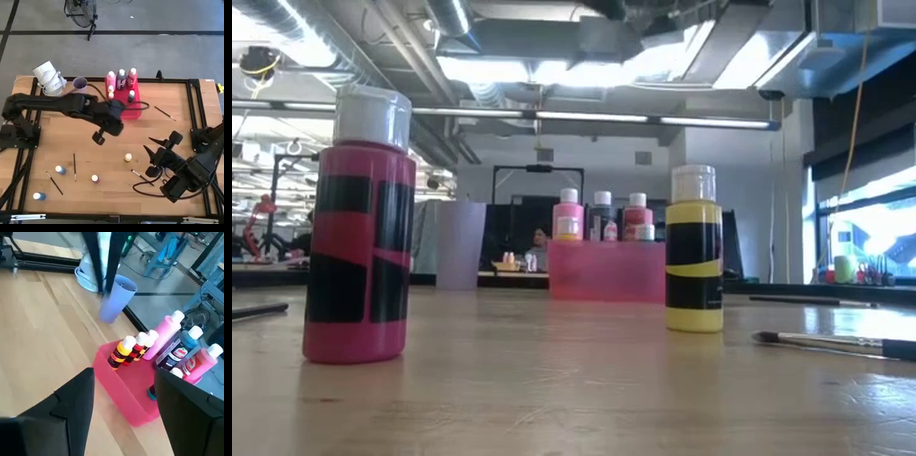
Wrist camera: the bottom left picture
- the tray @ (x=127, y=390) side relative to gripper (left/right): right
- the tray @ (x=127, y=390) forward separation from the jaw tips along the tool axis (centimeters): 24.0
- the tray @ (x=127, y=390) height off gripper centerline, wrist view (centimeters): down: 17.0
